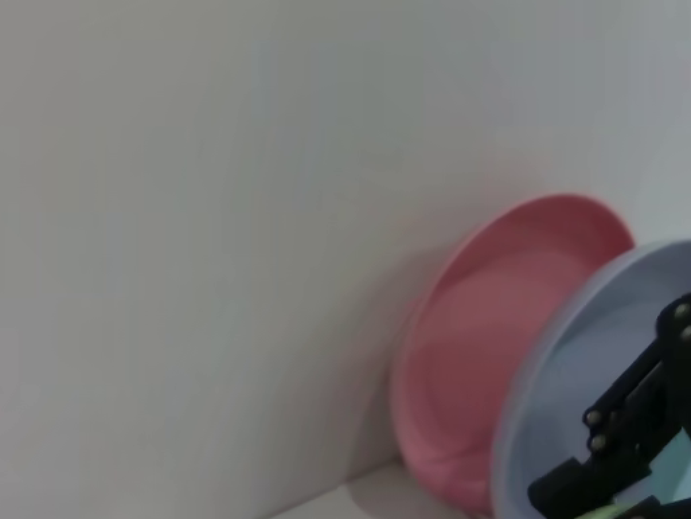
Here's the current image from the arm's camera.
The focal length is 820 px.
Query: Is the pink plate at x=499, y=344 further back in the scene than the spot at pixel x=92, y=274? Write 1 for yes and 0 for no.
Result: 1
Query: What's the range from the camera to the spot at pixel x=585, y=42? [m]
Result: 0.491 meters from the camera.
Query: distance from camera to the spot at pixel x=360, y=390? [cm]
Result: Approximately 51.0 centimeters.
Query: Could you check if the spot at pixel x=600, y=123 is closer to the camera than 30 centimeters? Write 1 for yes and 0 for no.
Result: 0
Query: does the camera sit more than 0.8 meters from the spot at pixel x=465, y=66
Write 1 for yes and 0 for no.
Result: 0
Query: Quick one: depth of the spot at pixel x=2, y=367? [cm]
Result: Close to 36.7 centimeters.
